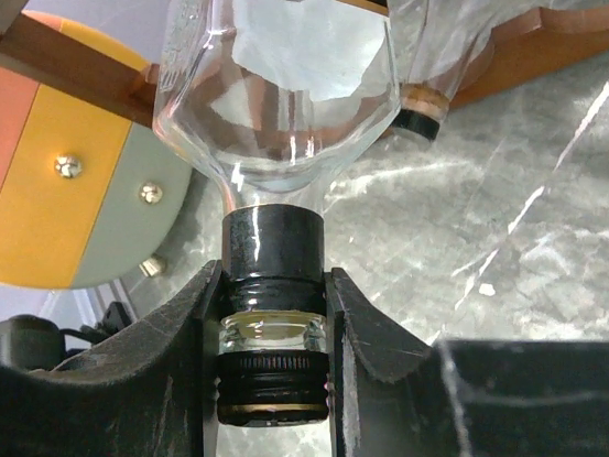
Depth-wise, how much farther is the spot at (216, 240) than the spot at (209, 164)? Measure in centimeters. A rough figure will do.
32 cm
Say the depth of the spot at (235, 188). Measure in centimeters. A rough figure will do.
13 cm
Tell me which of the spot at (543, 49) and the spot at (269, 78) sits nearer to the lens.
the spot at (269, 78)
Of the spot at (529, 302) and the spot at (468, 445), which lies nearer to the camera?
the spot at (468, 445)
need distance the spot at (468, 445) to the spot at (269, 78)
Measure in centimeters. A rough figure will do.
11 cm
